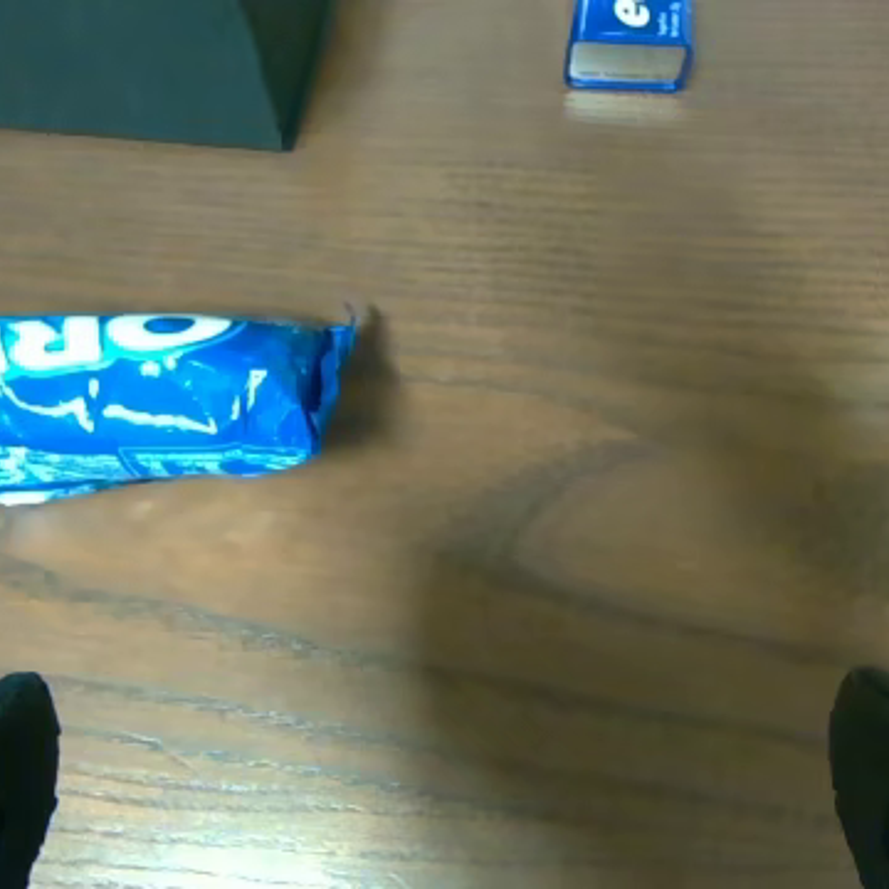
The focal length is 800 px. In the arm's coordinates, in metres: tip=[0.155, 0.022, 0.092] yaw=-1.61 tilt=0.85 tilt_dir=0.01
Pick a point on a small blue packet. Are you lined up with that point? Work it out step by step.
Small blue packet: at (628, 53)
Where the gripper would land if lowered vertically: (455, 767)
Gap right in the picture ~ 0.055 m
Gap up in the picture ~ 0.207 m
Picture right, in the arm's axes = (cos(yaw), sin(yaw)) = (cos(-1.61), sin(-1.61)) = (-0.039, -0.999)
Picture up, in the arm's axes = (-sin(yaw), cos(yaw)) = (0.999, -0.039)
Move = gap right * picture right + gap up * picture up = 0.055 * (-0.039, -0.999) + 0.207 * (0.999, -0.039) = (0.205, -0.063) m
Target = tip + move = (0.155, 0.022) + (0.205, -0.063) = (0.360, -0.041) m
Length of the move = sqrt(0.205**2 + (-0.063)**2) = 0.214 m
Lined up (within 0.02 m)? 0.214 >= 0.02, so no
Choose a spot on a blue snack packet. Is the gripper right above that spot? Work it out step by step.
Blue snack packet: at (40, 408)
Where the gripper would land if lowered vertically: (455, 767)
Gap right in the picture ~ -0.094 m
Gap up in the picture ~ 0.073 m
Picture right, in the arm's axes = (cos(yaw), sin(yaw)) = (cos(-1.61), sin(-1.61)) = (-0.039, -0.999)
Picture up, in the arm's axes = (-sin(yaw), cos(yaw)) = (0.999, -0.039)
Move = gap right * picture right + gap up * picture up = -0.094 * (-0.039, -0.999) + 0.073 * (0.999, -0.039) = (0.077, 0.091) m
Target = tip + move = (0.155, 0.022) + (0.077, 0.091) = (0.232, 0.113) m
Length of the move = sqrt(0.077**2 + 0.091**2) = 0.119 m
Lined up (within 0.02 m)? 0.119 >= 0.02, so no
